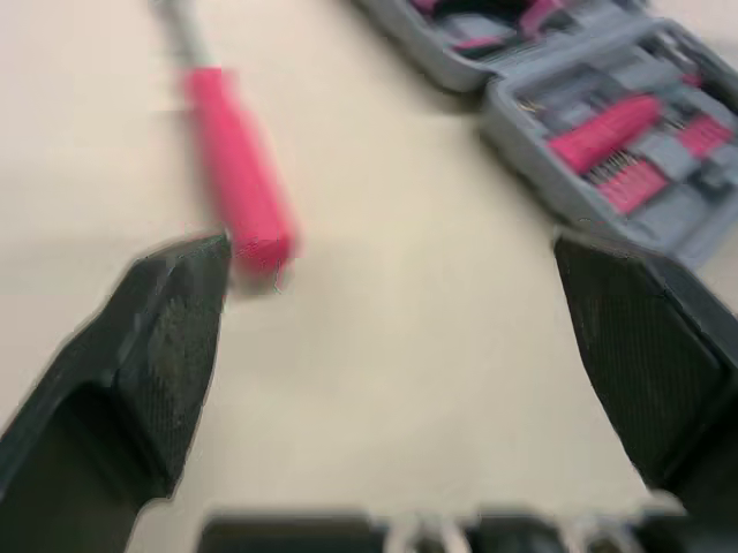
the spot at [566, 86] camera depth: 252 mm
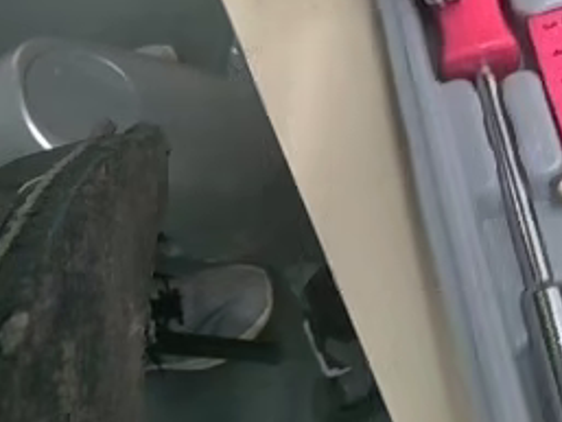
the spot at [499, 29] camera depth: 195 mm
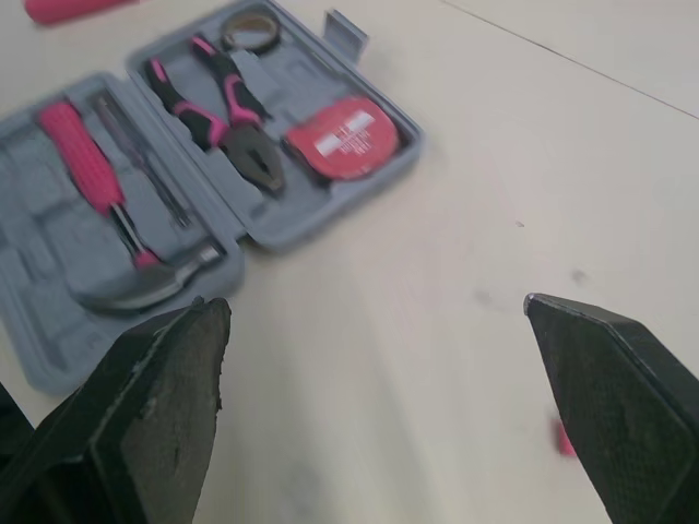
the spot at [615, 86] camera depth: 314 mm
